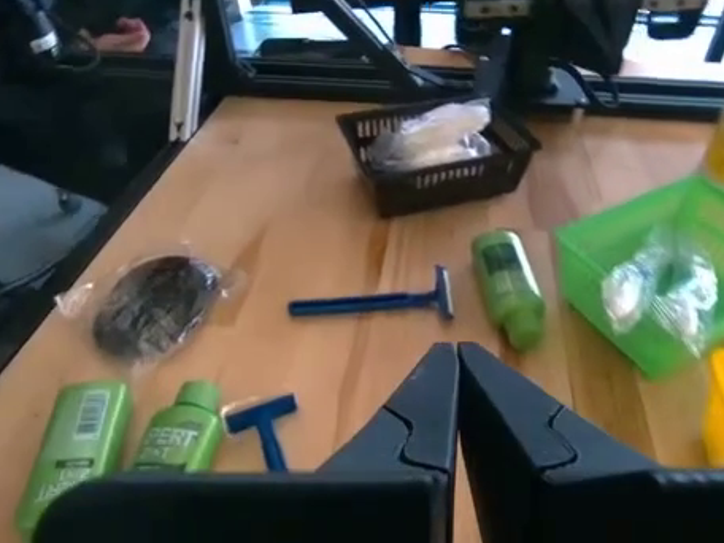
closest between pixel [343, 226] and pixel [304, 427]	Pixel [304, 427]
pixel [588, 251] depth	0.354 meters
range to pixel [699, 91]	0.573 meters
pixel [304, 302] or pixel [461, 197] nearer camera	Pixel [304, 302]
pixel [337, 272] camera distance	0.401 meters
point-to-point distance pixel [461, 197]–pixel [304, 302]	0.172 meters
